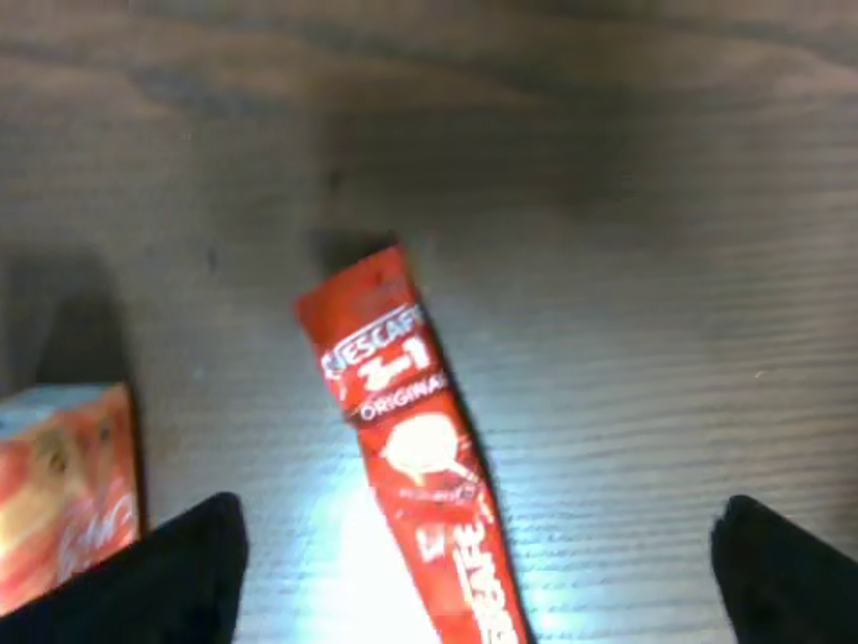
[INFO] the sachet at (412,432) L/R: left
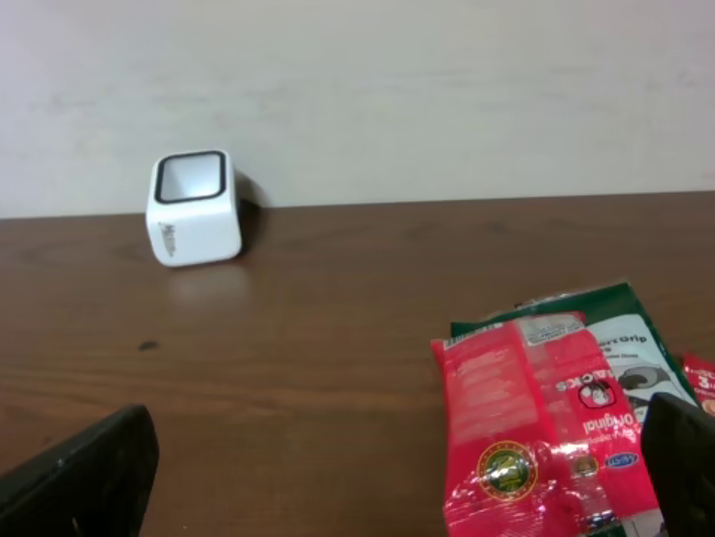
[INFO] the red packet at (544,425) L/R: right
